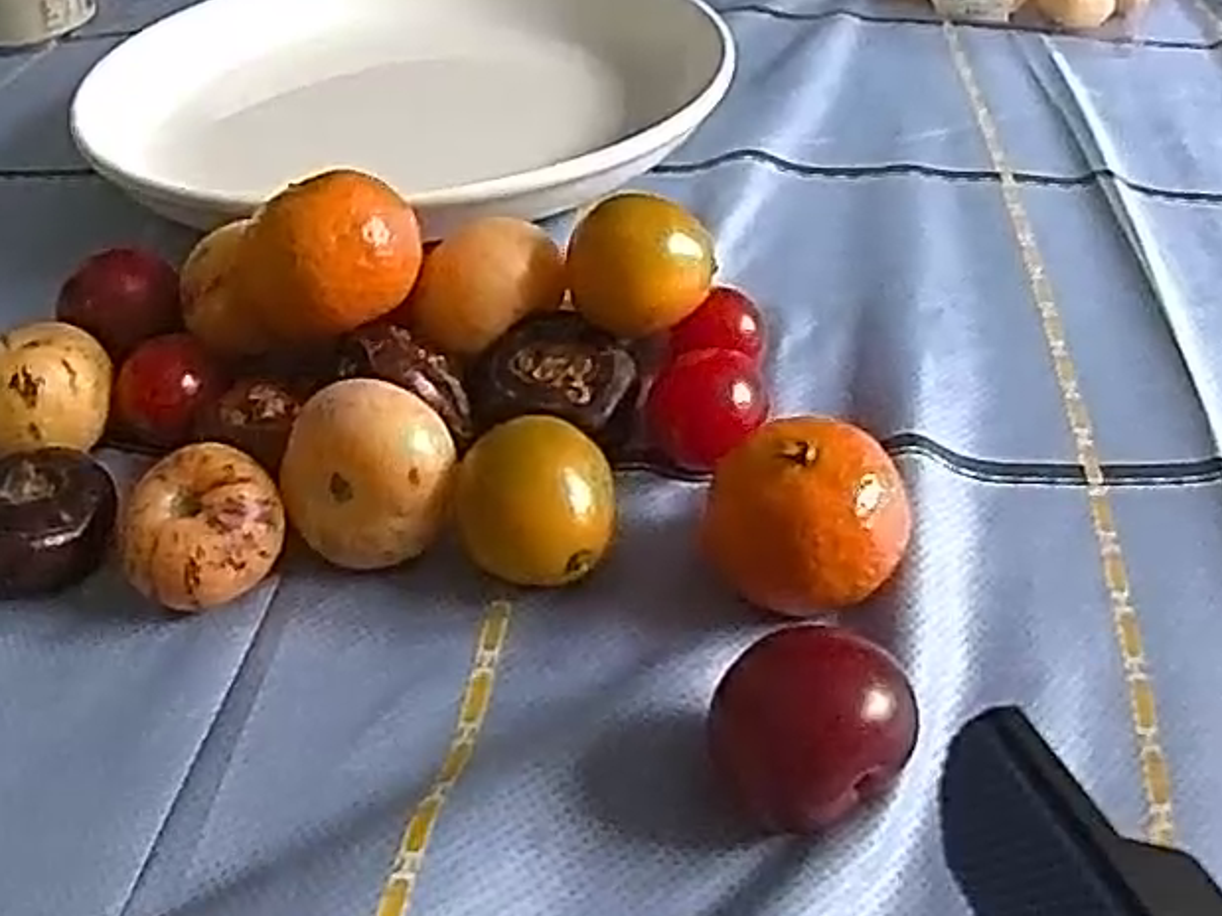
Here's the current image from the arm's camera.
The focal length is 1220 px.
Q1. Would the dark fruit at pixel (814, 719) appear on the left or right if this photo were shown unmirrored?
A1. right

Q2. When handing tools across in bottom-to-top image order, which of the red tomato at pixel (705, 407) or the dark fruit at pixel (814, 719) passes over last?
A2. the red tomato

Q3. If you convert top-origin pixel y to y-up coordinates using y' = height - y, which has the larger y', the dark fruit at pixel (814, 719) or the orange fruit at pixel (804, 522)?
A3. the orange fruit

Q4. Which side should I shove the dark fruit at pixel (814, 719) from, left or right, so it slides out of the frame across the closer side edge?
A4. left

